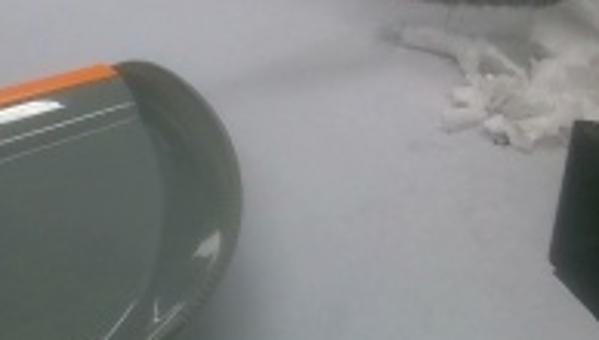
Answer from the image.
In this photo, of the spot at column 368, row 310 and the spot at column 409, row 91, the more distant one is the spot at column 409, row 91.
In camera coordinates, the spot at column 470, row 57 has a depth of 0.331 meters.
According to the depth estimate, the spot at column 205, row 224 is 0.221 meters from the camera.
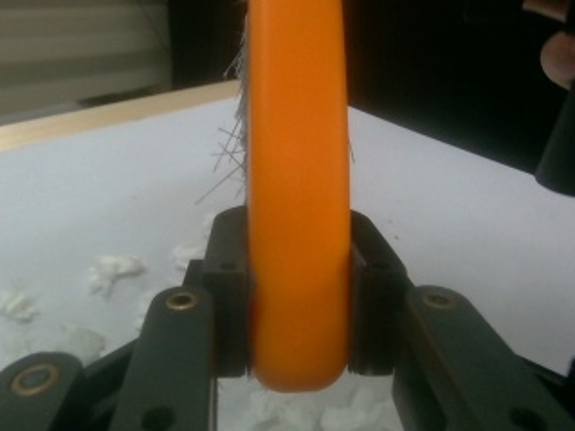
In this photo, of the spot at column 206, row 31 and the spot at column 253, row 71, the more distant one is the spot at column 206, row 31.
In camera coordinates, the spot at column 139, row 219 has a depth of 0.287 meters.
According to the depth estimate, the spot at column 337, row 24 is 0.088 meters from the camera.
